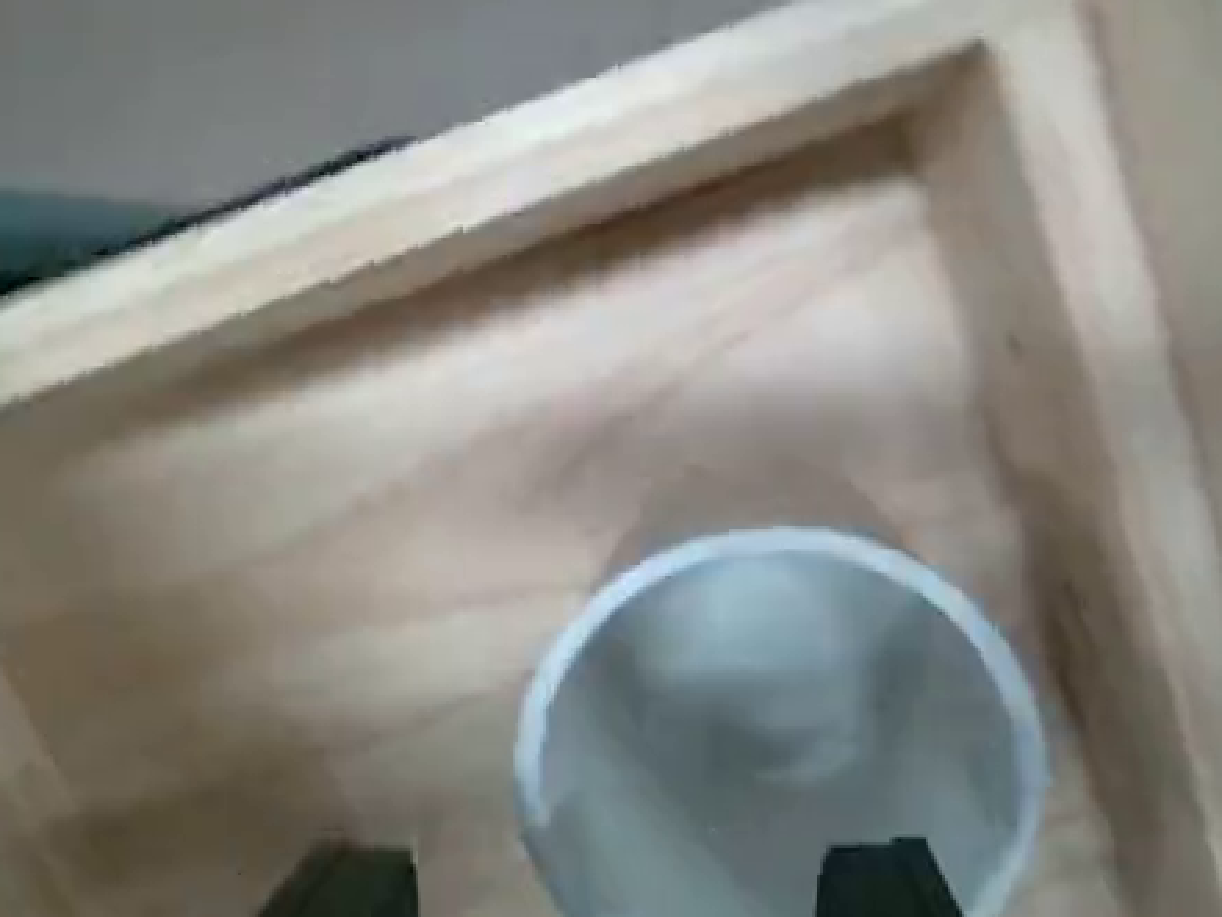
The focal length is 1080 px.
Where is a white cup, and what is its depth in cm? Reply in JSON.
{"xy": [768, 699], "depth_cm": 27.9}
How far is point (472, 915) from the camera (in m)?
0.298
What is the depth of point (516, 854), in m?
0.293
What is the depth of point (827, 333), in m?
0.259
